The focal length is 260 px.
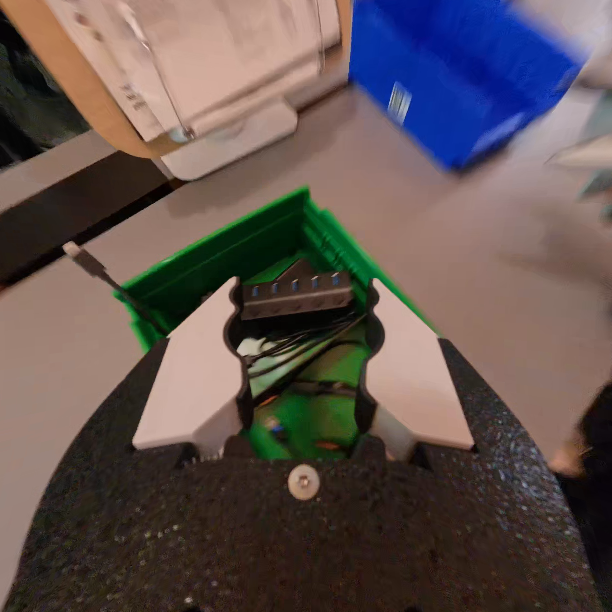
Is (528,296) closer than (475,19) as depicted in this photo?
Yes

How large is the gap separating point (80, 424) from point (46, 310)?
5.83 inches

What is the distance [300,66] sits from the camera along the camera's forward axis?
1.037 ft

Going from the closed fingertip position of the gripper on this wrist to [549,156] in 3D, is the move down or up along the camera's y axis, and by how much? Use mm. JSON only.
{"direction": "up", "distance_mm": 240}

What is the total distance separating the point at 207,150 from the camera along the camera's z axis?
0.399 meters

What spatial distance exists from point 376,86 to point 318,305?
0.422 meters

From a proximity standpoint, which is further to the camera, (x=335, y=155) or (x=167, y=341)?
(x=335, y=155)

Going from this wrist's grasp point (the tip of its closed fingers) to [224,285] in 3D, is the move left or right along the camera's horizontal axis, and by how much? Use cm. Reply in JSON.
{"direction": "left", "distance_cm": 3.9}

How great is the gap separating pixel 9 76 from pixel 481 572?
2464 millimetres

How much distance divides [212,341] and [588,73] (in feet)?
1.318

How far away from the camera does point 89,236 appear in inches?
14.12

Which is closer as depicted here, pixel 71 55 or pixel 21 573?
pixel 21 573

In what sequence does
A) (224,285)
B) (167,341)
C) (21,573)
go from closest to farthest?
(21,573)
(167,341)
(224,285)

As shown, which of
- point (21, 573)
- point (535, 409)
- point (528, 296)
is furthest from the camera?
point (528, 296)

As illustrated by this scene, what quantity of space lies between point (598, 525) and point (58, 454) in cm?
59.1

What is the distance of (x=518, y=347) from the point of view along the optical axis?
33.0 cm

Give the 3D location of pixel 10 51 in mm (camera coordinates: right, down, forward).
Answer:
(-1462, -1259, 1270)

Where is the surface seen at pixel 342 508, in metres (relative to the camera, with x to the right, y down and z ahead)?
(0.007, 0.037, 0.046)

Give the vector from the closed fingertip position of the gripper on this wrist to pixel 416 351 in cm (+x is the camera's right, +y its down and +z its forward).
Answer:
(3.7, 3.0, -6.7)

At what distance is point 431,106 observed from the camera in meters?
0.373

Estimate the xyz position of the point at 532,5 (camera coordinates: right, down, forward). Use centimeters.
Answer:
(52.1, -69.1, 59.1)

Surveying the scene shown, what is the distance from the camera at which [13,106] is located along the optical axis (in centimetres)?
133.3

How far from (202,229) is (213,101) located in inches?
5.86

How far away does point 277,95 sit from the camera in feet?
1.014

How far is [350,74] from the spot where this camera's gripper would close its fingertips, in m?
0.521

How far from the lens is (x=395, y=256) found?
0.363 metres

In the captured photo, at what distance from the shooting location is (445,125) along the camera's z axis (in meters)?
0.370
